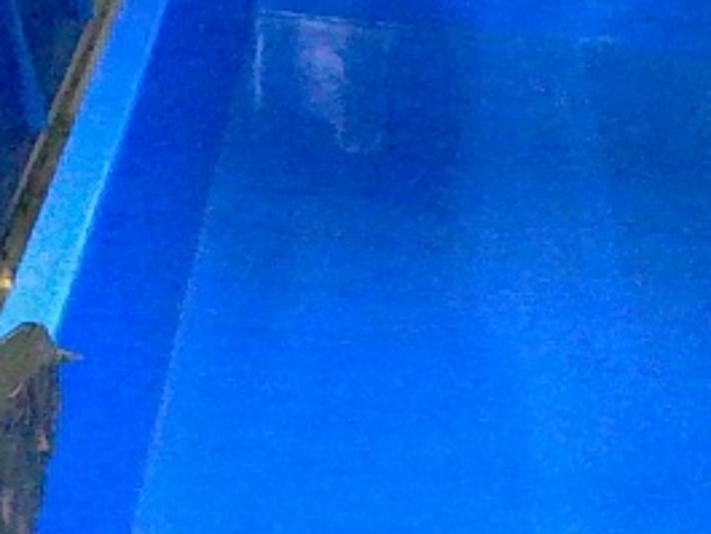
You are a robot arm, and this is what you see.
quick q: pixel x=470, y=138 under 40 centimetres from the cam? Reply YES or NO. NO.
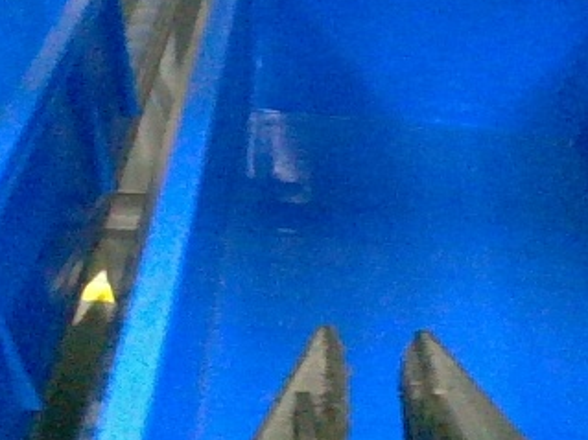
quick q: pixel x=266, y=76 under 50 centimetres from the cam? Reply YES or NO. NO.
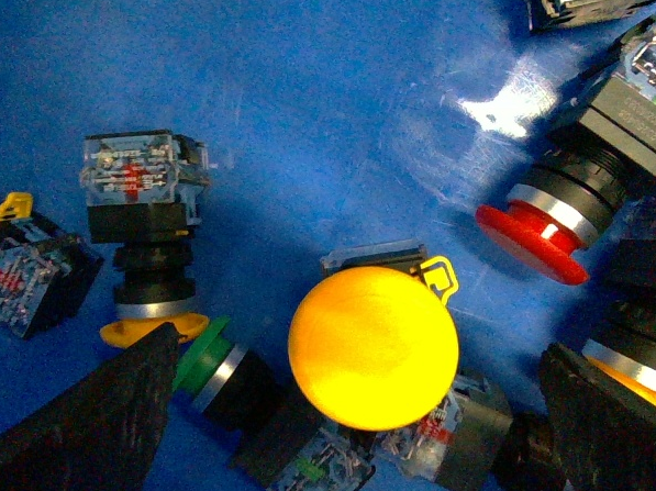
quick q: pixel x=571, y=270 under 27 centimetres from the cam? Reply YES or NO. YES.
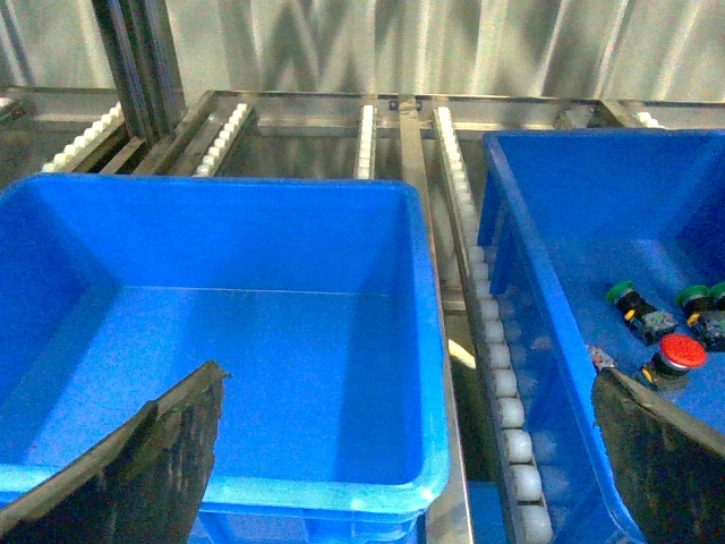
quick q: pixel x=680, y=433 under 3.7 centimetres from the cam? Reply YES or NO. NO.
